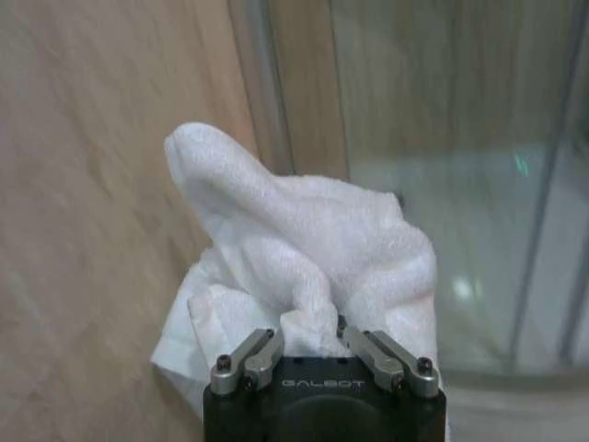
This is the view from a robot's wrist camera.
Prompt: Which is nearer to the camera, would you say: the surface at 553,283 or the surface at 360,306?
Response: Comparing the surface at 553,283 and the surface at 360,306, the smaller distance from the camera belongs to the surface at 360,306.

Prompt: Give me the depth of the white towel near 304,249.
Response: The distance between the lens and the white towel near 304,249 is 0.202m.

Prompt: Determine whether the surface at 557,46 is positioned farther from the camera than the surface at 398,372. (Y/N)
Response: Y

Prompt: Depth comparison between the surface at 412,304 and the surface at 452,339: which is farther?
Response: When the surface at 412,304 and the surface at 452,339 are compared by camera distance, the farther is the surface at 452,339.

